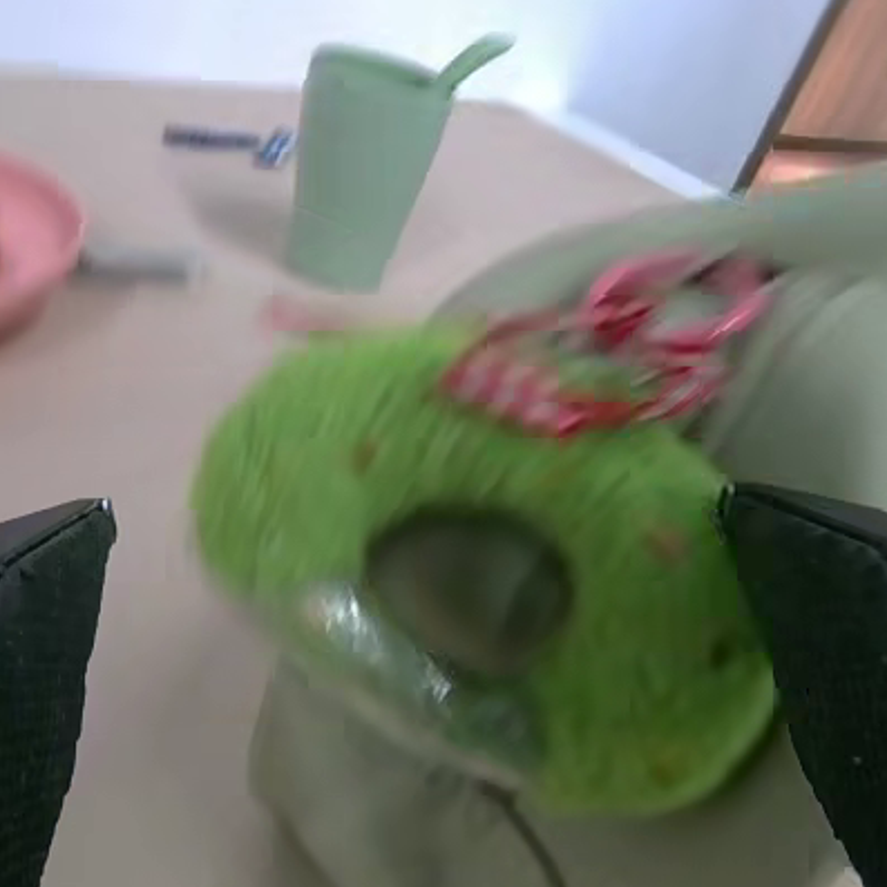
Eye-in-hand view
[request] The green plush keychain — how wide is it in reality? Tell me briefly.
[reply] The estimated width of the green plush keychain is 57 mm.
[request] Give the true size of the green plush keychain along its longest axis. Tell me briefly.
[reply] Lengthwise, the green plush keychain comes in at around 80 mm.
[request] Range to the green plush keychain? Tell me briefly.
[reply] The camera sees the green plush keychain at a depth of 114 mm.
